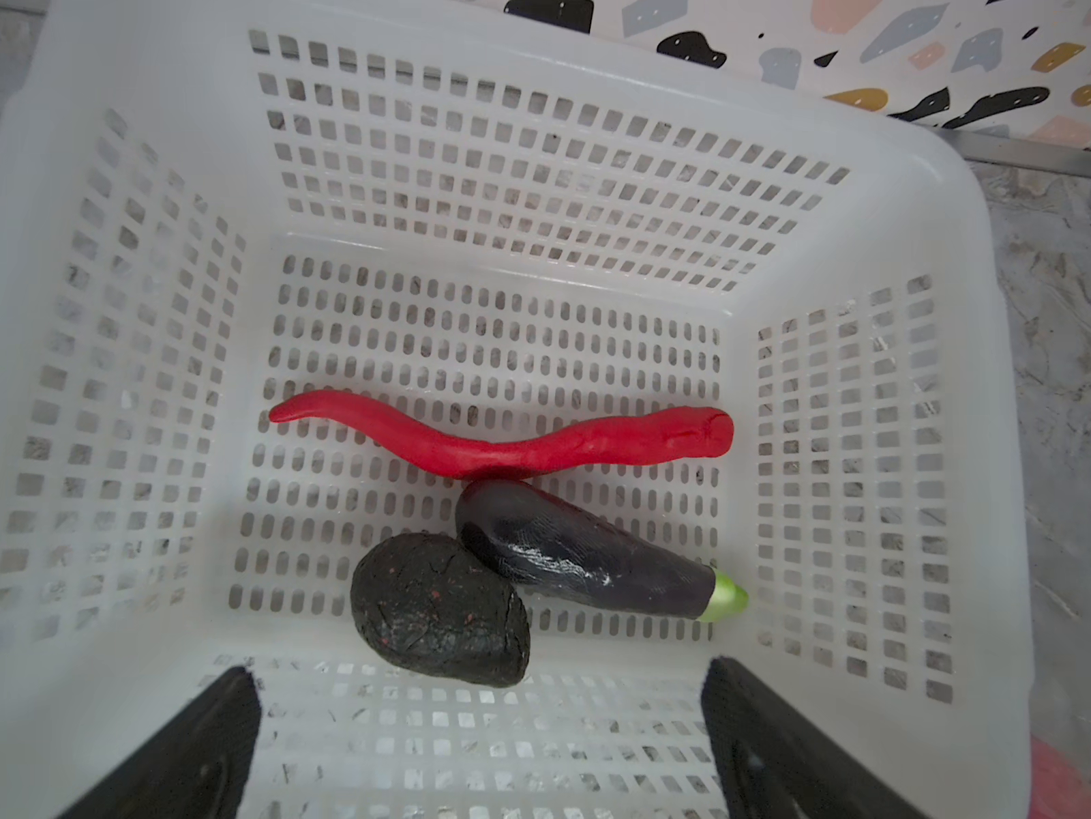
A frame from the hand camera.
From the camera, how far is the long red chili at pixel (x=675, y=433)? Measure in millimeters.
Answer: ~244 millimeters
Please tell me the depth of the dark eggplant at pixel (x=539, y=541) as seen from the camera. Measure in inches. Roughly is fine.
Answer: ~8 inches
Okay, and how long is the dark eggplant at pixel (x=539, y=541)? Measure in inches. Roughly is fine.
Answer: ~6 inches
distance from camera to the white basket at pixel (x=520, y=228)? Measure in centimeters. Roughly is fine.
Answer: ~23 centimeters
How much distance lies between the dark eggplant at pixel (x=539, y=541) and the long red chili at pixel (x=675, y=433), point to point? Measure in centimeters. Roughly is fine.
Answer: ~10 centimeters
